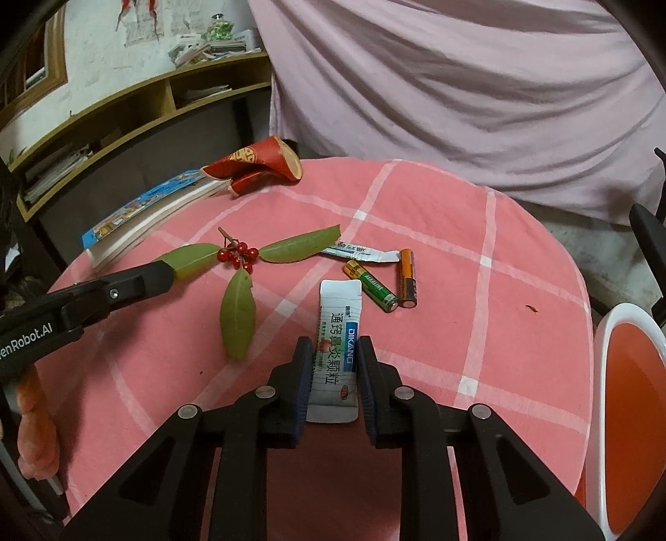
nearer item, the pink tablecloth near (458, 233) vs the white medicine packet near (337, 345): The white medicine packet.
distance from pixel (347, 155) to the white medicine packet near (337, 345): 90 centimeters.
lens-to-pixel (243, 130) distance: 110 centimeters.
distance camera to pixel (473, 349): 11 centimeters.
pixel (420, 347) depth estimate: 12 centimeters.
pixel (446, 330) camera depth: 12 centimeters.
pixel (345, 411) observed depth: 10 centimeters.
